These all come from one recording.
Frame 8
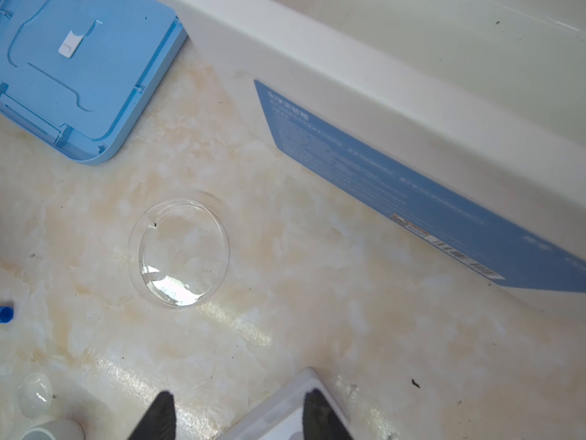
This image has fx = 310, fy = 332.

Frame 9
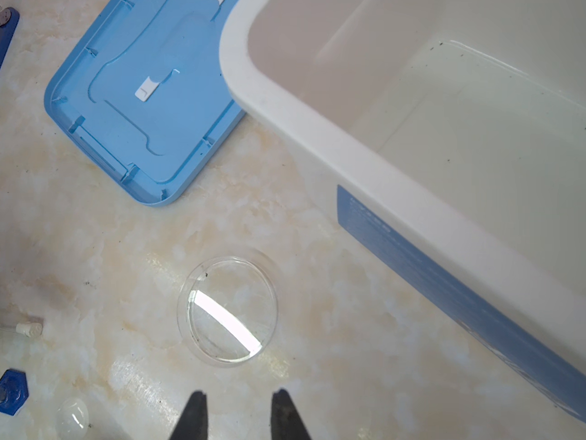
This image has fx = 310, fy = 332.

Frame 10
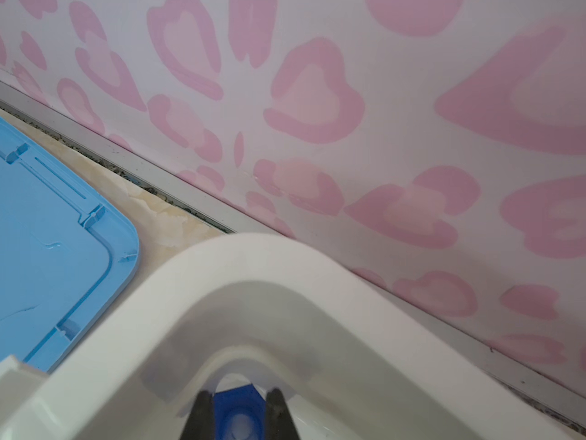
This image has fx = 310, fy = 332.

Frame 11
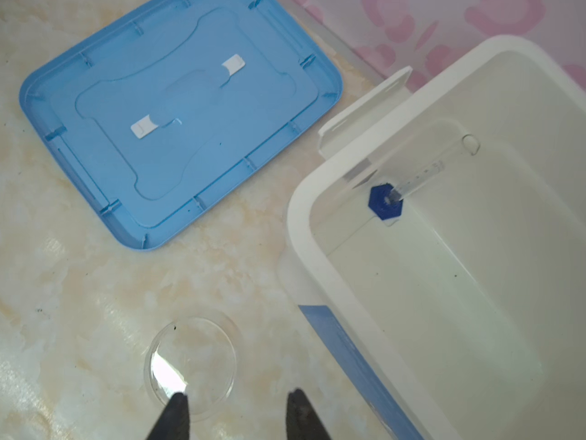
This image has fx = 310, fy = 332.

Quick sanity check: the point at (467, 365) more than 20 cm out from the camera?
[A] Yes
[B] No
[A]
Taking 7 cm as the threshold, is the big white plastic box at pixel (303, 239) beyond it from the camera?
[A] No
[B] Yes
[B]
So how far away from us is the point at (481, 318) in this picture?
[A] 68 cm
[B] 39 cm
[B]
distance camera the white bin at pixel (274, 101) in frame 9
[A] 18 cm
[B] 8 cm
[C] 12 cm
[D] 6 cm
[C]
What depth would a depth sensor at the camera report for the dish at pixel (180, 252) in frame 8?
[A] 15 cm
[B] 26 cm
[B]
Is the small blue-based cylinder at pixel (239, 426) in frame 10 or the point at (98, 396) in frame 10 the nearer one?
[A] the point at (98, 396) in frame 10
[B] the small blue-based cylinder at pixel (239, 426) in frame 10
[A]
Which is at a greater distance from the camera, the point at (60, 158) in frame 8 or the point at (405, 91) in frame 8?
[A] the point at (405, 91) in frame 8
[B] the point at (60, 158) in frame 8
[B]
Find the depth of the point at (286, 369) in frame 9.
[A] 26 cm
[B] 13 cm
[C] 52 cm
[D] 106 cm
[A]
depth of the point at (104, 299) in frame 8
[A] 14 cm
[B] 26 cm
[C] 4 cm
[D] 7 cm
[B]
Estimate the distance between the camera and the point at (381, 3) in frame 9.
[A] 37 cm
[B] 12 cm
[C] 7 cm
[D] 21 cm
[D]
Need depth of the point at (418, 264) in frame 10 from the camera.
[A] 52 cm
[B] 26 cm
[B]
